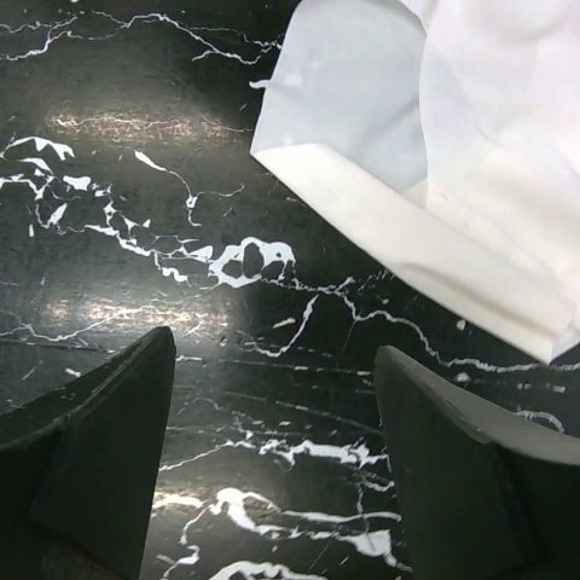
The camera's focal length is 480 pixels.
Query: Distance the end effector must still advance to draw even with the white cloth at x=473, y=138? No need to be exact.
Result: 13 centimetres
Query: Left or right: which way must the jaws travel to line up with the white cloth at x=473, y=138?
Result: Right
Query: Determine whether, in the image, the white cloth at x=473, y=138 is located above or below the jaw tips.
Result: Above
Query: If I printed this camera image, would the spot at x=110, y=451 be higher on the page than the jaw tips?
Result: No
